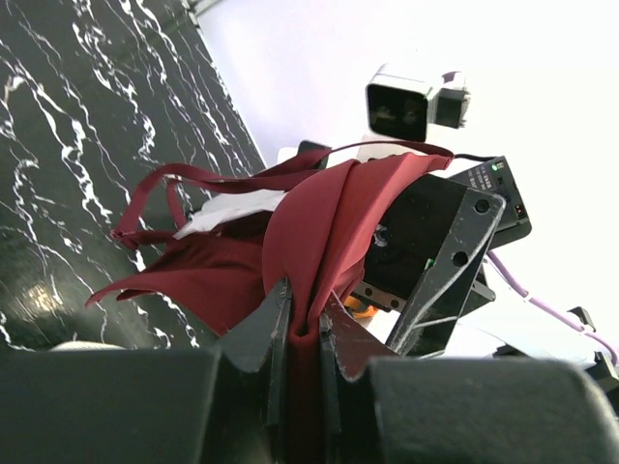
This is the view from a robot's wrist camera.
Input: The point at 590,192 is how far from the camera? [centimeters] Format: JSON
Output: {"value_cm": 69.6}
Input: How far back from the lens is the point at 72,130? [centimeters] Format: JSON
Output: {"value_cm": 40.0}
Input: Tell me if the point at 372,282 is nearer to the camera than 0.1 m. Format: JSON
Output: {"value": false}
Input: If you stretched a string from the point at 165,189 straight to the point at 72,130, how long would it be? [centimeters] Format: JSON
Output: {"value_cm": 12.5}
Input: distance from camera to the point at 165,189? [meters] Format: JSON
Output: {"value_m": 0.493}
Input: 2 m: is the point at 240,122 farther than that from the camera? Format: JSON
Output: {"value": false}
